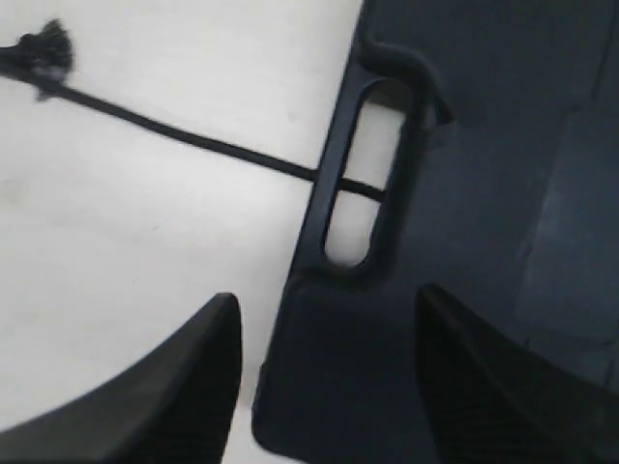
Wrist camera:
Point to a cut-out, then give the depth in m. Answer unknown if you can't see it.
(359,184), 0.28 metres
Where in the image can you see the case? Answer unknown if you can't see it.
(485,145)
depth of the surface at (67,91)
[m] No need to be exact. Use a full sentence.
The surface at (67,91) has a depth from the camera of 0.28 metres.
